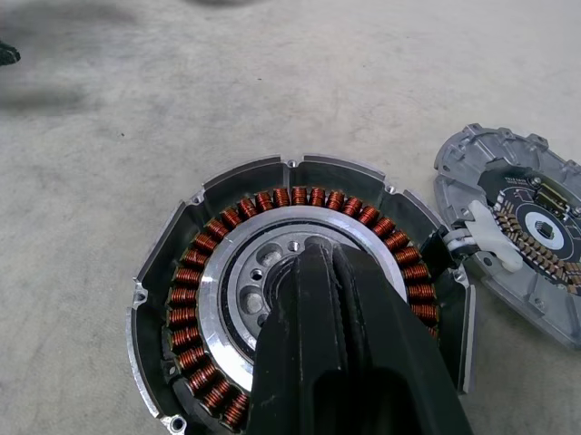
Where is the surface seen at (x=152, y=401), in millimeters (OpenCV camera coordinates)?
(-31, 44, 85)

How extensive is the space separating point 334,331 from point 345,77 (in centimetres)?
16.4

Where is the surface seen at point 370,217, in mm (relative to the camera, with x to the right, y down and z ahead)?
(29, 0, 119)

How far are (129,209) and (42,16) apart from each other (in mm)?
169

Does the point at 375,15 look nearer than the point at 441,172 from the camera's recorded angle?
No

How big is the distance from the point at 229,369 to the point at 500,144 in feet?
0.425

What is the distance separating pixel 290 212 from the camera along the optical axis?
0.386 feet

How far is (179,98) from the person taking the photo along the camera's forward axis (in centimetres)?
18.0

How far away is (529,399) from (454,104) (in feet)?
0.451

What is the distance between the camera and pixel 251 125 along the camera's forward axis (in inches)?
6.73

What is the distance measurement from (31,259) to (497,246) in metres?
0.158

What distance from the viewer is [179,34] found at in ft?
0.695

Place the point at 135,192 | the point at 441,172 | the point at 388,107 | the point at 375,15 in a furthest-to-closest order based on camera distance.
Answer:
1. the point at 375,15
2. the point at 388,107
3. the point at 135,192
4. the point at 441,172

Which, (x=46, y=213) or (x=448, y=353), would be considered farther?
(x=46, y=213)

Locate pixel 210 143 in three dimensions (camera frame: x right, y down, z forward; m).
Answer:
(-0.034, -0.034, 0.164)

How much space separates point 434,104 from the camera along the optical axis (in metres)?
0.183

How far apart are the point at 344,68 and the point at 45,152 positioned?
0.508 feet

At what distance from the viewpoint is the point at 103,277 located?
12.7cm

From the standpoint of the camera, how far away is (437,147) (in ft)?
0.547

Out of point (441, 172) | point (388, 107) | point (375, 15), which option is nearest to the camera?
point (441, 172)

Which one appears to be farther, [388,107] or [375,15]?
[375,15]

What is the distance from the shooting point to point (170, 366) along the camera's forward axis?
10.0 cm

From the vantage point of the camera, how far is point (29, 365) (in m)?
0.111
